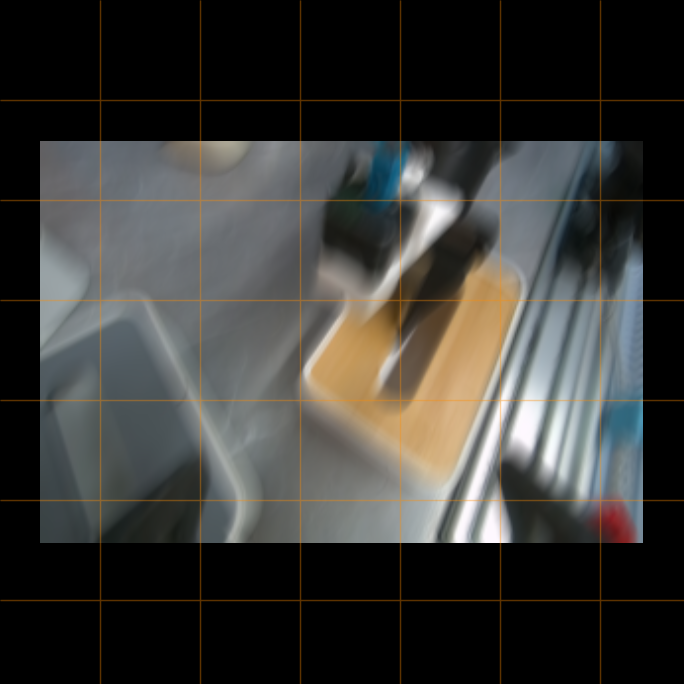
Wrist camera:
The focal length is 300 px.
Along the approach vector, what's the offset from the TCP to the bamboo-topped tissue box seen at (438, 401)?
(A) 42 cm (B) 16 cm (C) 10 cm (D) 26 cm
C
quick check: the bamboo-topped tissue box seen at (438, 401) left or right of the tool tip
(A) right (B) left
A
